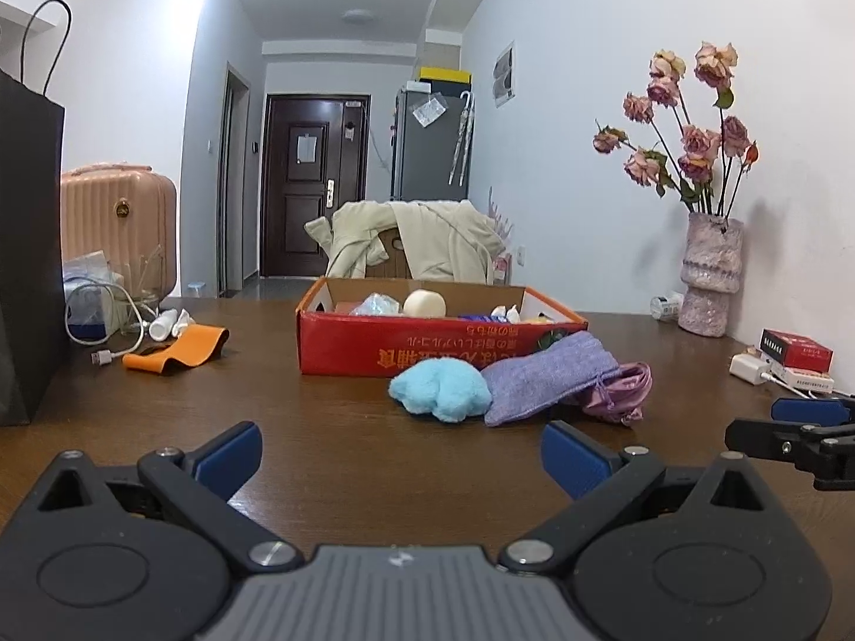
The z-distance from the camera to the blue plush toy at 441,393 is 38.9 centimetres.
The purple pouch at 547,381 lies at a distance from the blue plush toy at 441,393 of about 10.0 centimetres.
The real-world length of the blue plush toy at 441,393 comes to approximately 9.3 centimetres.
Of the red box at 346,346 and the purple pouch at 547,381, the one nearer the lens is the purple pouch.
